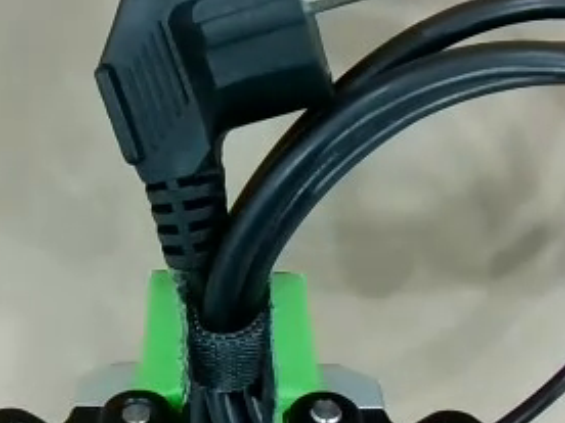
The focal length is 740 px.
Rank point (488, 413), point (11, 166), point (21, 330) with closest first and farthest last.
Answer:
point (11, 166), point (21, 330), point (488, 413)

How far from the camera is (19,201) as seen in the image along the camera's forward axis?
206 mm

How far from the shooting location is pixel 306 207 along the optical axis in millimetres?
132

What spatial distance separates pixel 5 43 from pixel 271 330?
0.364 ft

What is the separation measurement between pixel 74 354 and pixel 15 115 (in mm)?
83

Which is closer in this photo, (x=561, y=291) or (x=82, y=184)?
(x=82, y=184)

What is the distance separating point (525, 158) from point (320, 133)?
10.5 cm

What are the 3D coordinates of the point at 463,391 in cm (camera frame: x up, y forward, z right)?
(-6.2, 24.6, 6.3)

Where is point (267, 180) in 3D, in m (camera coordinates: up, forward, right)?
(0.005, 0.129, -0.003)

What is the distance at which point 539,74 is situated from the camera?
12.4cm

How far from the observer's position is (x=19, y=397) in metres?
0.24

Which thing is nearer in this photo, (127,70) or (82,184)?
(127,70)

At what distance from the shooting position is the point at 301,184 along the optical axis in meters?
0.13

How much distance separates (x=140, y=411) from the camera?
0.347 feet

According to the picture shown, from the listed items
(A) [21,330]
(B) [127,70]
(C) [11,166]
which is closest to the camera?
(B) [127,70]

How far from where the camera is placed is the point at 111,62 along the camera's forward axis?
0.385 ft

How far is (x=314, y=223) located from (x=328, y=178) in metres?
0.09

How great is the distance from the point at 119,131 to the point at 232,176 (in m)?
0.08

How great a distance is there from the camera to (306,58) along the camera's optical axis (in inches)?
4.58

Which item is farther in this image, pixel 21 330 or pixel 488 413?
pixel 488 413

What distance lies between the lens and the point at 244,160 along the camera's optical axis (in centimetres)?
20.2

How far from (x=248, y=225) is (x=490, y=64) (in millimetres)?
51

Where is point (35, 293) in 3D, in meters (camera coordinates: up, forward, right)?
(-0.026, 0.220, -0.076)
